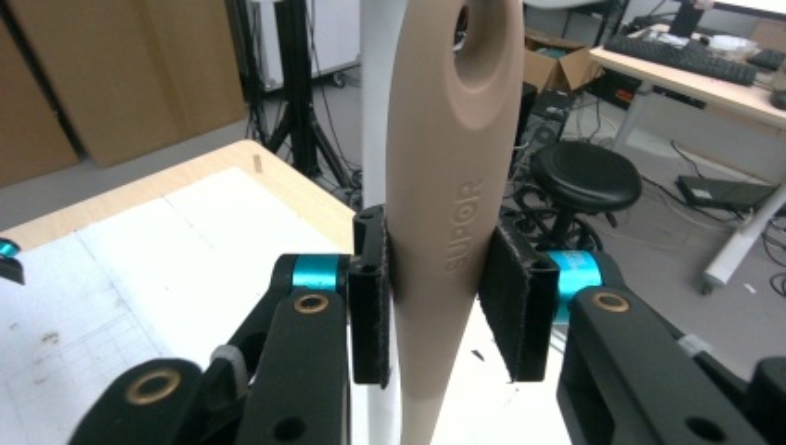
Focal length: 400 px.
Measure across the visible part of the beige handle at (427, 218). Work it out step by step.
Actual span ~ 2.4 cm
Endpoints: (387, 215), (494, 225)
Span in the image = sqrt((494 - 387)**2 + (225 - 215)**2) = 107 px
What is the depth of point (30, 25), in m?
1.355
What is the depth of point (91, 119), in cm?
160.5
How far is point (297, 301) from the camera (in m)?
0.070
